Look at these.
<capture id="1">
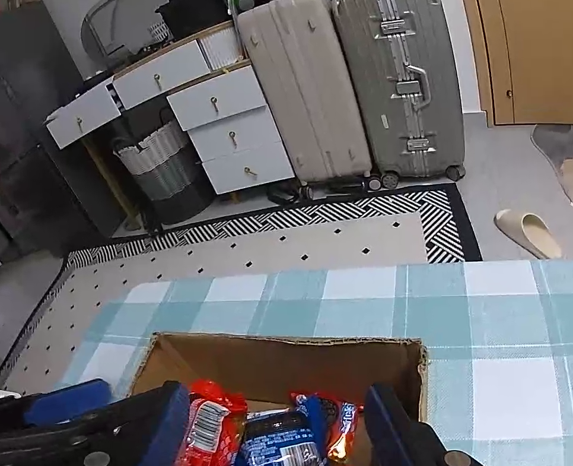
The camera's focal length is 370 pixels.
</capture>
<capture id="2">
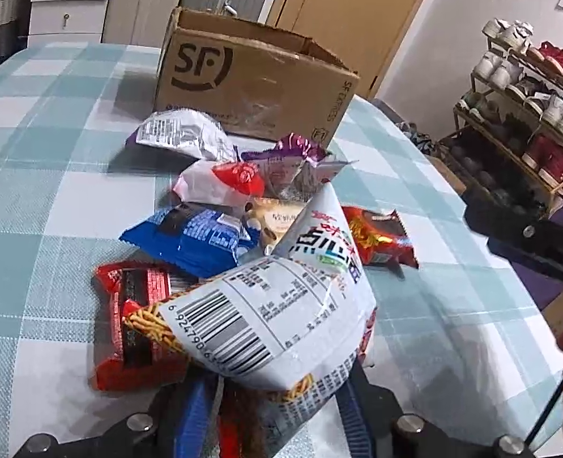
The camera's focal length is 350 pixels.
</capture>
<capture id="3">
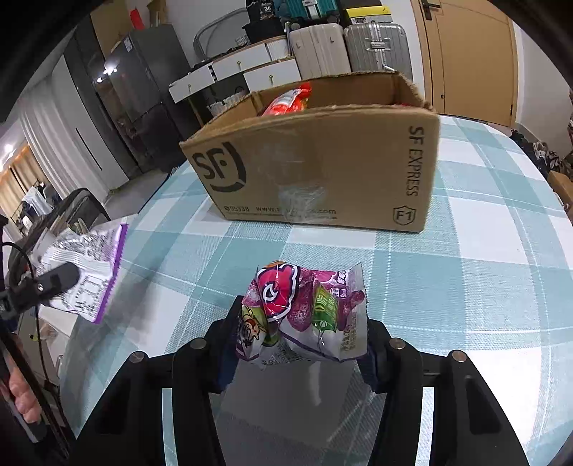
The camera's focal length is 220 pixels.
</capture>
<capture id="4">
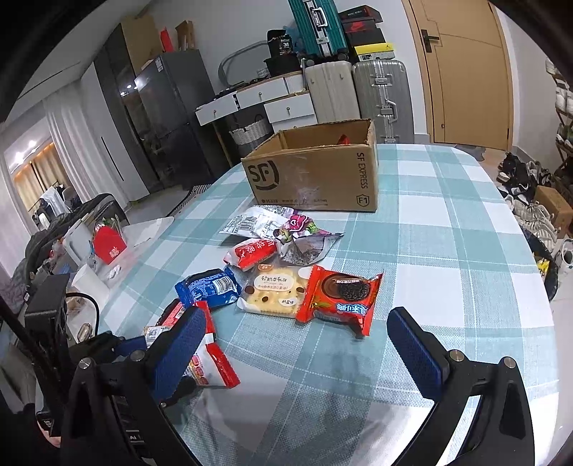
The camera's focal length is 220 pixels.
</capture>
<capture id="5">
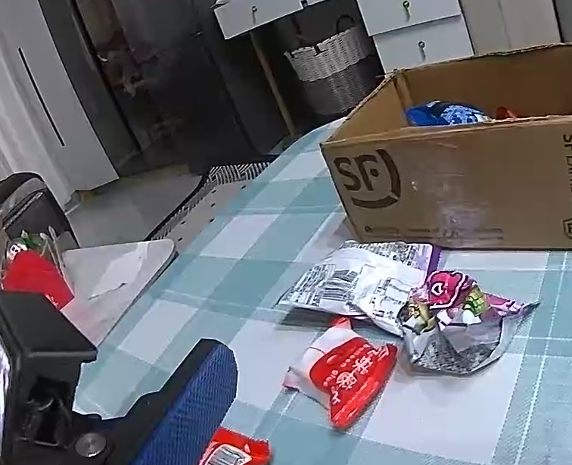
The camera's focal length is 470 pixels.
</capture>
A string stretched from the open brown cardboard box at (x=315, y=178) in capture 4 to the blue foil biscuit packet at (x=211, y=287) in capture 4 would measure 0.2 meters.
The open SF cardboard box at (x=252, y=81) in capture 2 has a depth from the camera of 0.4 meters.
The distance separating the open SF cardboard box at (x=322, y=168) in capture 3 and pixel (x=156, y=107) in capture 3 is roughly 2.0 meters.
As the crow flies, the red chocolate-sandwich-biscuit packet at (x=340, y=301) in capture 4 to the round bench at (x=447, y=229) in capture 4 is 0.2 meters.
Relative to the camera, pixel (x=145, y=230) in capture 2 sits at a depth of 0.2 meters.
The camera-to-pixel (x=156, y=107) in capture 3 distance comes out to 1.3 meters.
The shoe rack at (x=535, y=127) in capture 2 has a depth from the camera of 1.3 meters.
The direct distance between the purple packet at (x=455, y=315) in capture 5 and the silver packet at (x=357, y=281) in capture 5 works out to 0.1 meters.
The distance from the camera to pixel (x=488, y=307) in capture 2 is 0.3 meters.
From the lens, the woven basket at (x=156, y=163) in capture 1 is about 1.6 meters away.
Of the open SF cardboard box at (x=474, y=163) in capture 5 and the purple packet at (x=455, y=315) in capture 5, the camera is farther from the open SF cardboard box.
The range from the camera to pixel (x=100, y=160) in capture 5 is 3.1 meters.
